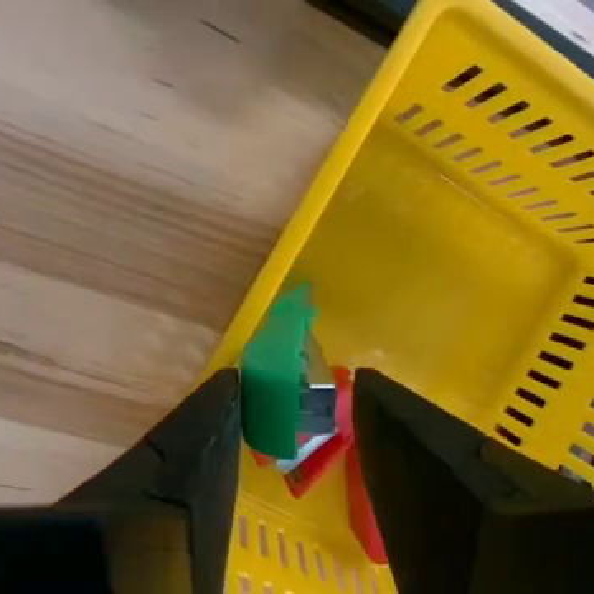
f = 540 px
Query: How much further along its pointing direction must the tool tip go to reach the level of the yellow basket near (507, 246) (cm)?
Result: 8.2 cm
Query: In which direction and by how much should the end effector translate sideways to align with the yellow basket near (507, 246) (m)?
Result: right: 0.076 m
